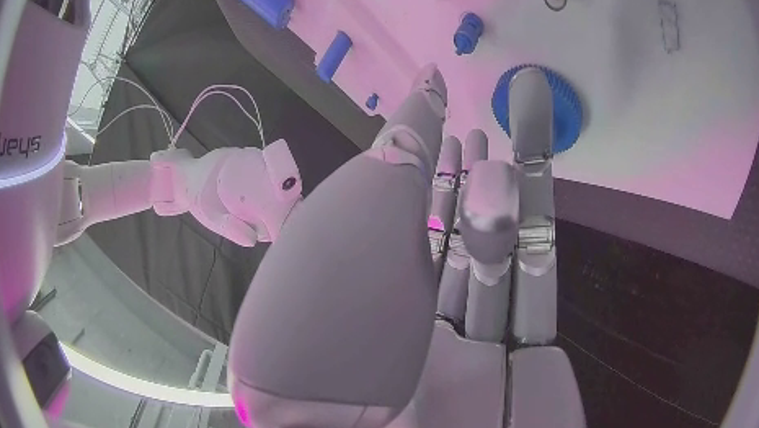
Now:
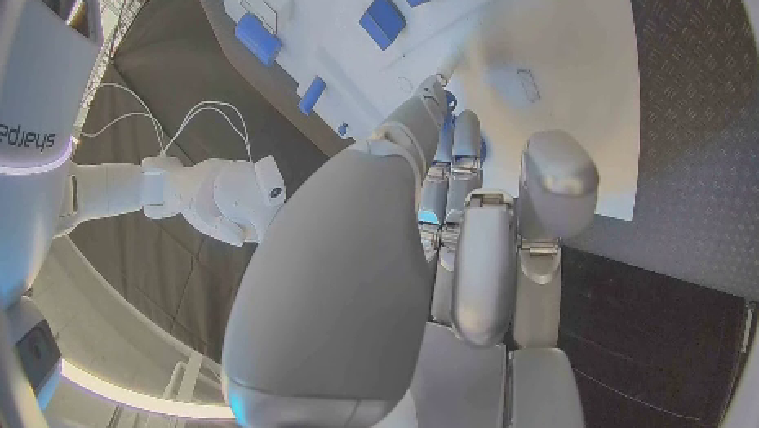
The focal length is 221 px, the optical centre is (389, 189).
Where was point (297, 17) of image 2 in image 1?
out of view
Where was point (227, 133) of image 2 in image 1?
[240, 117]
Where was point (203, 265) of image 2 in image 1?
[224, 257]
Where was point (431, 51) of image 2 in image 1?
out of view
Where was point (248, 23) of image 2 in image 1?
out of view
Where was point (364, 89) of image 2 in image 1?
[407, 39]
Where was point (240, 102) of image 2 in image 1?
[257, 88]
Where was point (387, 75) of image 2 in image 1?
[446, 12]
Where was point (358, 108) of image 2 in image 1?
[396, 68]
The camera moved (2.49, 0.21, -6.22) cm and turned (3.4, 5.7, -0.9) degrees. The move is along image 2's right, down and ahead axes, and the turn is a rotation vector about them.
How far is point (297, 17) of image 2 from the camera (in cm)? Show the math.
Match in image 1: out of view, so can't triangulate
Depth ~ 18.4 cm
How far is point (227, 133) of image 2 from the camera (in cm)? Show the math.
Match in image 1: (240, 117)
Lens distortion: too large to triangulate
Depth ~ 97.9 cm
